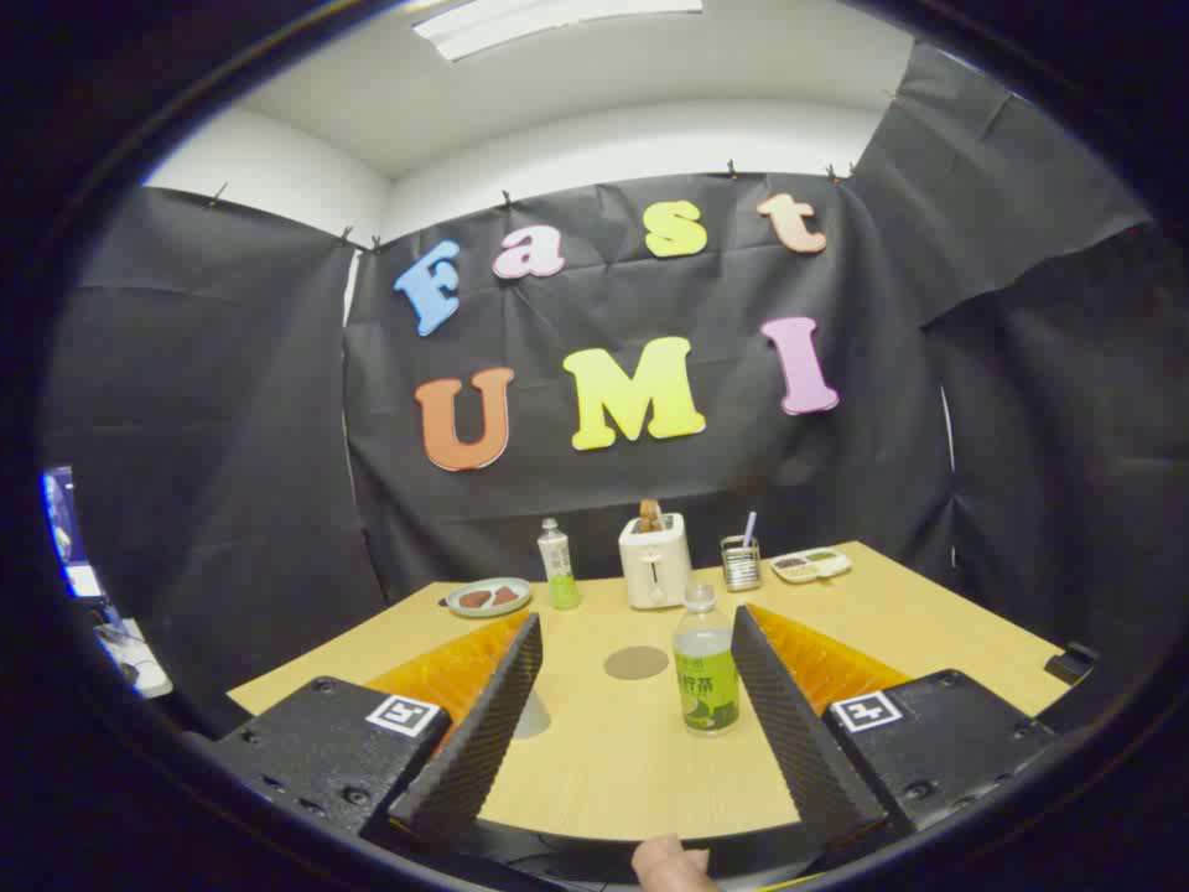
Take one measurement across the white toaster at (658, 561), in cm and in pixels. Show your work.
True span ≈ 12.4 cm
Opposite edges: (621, 567), (689, 556)
Span in the image = √((689 − 621)² + (567 − 556)²) = 69 px
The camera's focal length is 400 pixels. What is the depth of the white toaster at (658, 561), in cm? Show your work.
Depth = focal length × true span ÷ span in the image = 400 × 12.4 ÷ 69 = 71.9 cm
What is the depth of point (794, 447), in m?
0.974
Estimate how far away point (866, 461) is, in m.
0.947
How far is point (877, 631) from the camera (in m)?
0.424
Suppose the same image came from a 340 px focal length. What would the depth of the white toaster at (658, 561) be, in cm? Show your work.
Depth = focal length × true span ÷ span in the image = 340 × 12.4 ÷ 69 = 61.1 cm
